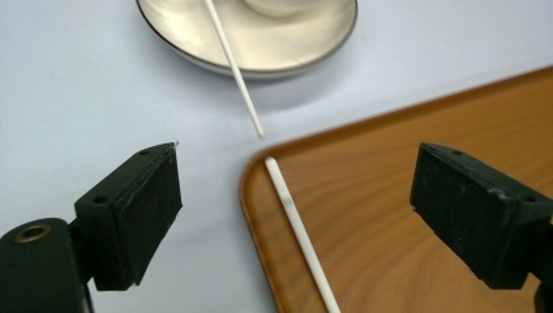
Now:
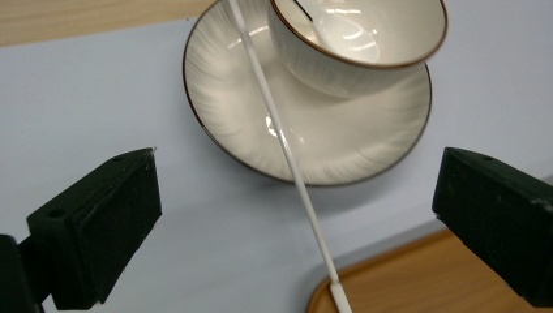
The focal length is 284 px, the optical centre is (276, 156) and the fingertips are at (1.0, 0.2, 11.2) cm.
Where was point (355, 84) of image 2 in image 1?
out of view
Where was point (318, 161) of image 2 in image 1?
[259, 65]
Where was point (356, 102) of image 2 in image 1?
[296, 25]
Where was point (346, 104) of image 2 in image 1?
[287, 26]
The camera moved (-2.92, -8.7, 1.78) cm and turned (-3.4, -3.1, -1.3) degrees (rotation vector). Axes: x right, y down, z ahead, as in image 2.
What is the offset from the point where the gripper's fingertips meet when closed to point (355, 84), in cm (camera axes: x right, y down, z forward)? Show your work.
Match in image 1: out of view, so can't triangulate
Depth ≈ 17.1 cm
Right of the camera = (x − centre x) × depth ÷ focal length = (355 − 276) × 17.1 ÷ 284 = 4.8 cm
Down from the camera = (y − centre y) × depth ÷ focal length = (84 − 156) × 17.1 ÷ 284 = -4.3 cm
From the fingertips = (right, down, depth) − fingertips = (4.8, -4.3, 17.1) − (1.0, 0.2, 11.2) = (3.8, -4.5, 5.9) cm
Between the fingers? no
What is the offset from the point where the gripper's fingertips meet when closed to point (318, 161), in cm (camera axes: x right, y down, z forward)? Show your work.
Match in image 1: (259, 65)
Lens distortion: small
Without the rotation = (259, 65) rotated by (3.4, 3.1, 1.3) degrees = (276, 46)
Disparity in y = 46 − 161 = -115 px
Pixels from centre = 46 − 156 = -110 px
Depth = (focal length × move down − pixels from centre × move ahead) ÷ disparity = (284 × (-8.7) − (-110) × 1.78) ÷ (-115) = (-2470.8 − (-195.8)) ÷ (-115) = -2275 ÷ (-115) = 19.8 cm
Right of the camera = (x − centre x) × depth ÷ focal length = (318 − 276) × 19.8 ÷ 284 = 2.9 cm
Down from the camera = (y − centre y) × depth ÷ focal length = (161 − 156) × 19.8 ÷ 284 = 0.3 cm
From the fingertips = (right, down, depth) − fingertips = (2.9, 0.3, 19.8) − (1.0, 0.2, 11.2) = (1.9, 0.1, 8.6) cm
Between the fingers? no
